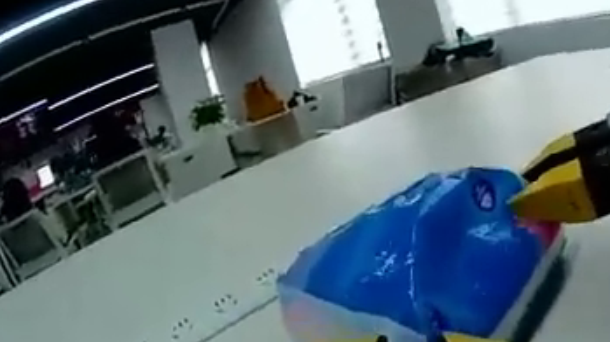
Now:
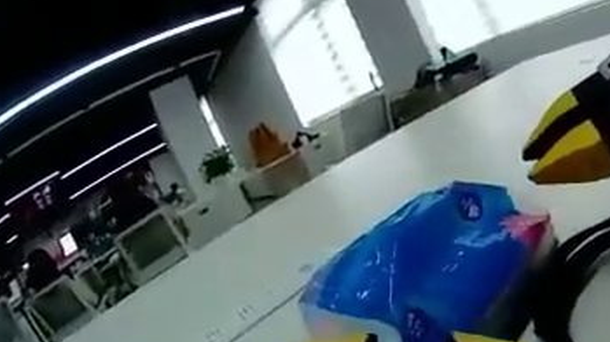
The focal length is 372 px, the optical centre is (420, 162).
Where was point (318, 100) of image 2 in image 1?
[321, 63]
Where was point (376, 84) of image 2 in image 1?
[383, 55]
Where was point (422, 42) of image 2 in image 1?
[438, 20]
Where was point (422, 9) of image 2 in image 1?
out of view
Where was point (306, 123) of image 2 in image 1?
[305, 83]
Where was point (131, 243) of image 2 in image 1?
[109, 182]
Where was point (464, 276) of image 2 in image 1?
moved
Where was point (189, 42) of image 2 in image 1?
out of view
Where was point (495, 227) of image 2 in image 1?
moved
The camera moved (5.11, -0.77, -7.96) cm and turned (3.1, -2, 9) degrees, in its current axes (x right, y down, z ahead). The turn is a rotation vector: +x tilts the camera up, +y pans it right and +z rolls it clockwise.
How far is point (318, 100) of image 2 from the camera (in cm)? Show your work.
Same point in image 1: (321, 63)
Lens distortion: small
Without the rotation = (321, 63) rotated by (-3.1, 2, -9) degrees = (323, 100)
Parallax in x = 323 − 318 = 5 px, too small to triangulate
Depth ≈ 400.5 cm
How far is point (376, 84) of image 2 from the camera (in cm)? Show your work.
Same point in image 1: (383, 55)
Lens distortion: small
Without the rotation = (383, 55) rotated by (-3.1, 2, -9) degrees = (382, 83)
Parallax in x = 382 − 376 = 6 px, too small to triangulate
Depth ≈ 326.1 cm
